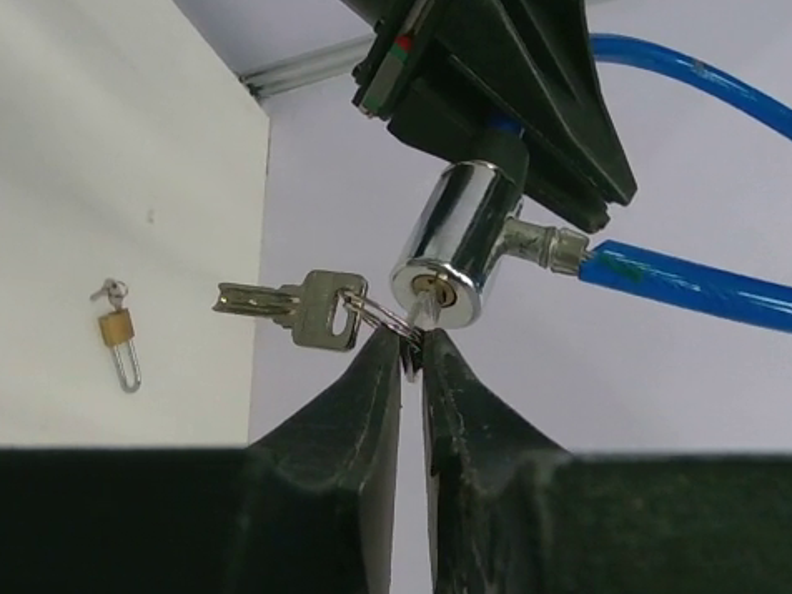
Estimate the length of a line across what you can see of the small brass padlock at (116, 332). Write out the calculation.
Actual span ≈ 9.9 cm
Edges: (107, 280), (126, 391)
Span in the image = √((126 − 107)² + (391 − 280)²) = 113 px
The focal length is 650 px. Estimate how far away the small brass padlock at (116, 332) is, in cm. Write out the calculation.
Depth = focal length × actual span ÷ span in the image = 650 × 9.9 ÷ 113 = 56.9 cm
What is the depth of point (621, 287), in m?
0.16
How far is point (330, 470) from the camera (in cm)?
7.2
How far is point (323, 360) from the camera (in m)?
0.75
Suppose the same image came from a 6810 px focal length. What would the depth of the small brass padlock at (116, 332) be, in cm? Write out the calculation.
Depth = focal length × actual span ÷ span in the image = 6810 × 9.9 ÷ 113 = 596.6 cm
